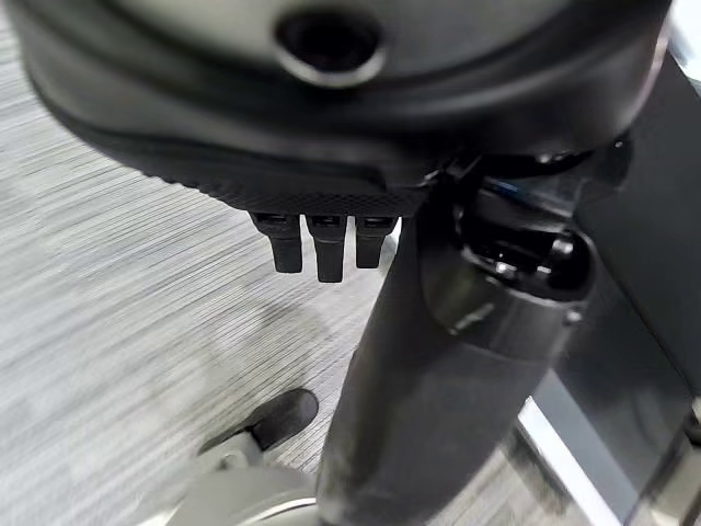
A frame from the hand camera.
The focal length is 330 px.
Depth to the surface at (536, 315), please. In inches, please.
2.5 inches
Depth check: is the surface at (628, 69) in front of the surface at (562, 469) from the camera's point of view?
Yes
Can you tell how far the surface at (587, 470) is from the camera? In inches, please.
21.8 inches
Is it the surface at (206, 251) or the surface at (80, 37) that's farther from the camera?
The surface at (206, 251)
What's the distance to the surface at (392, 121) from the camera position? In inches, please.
2.0 inches
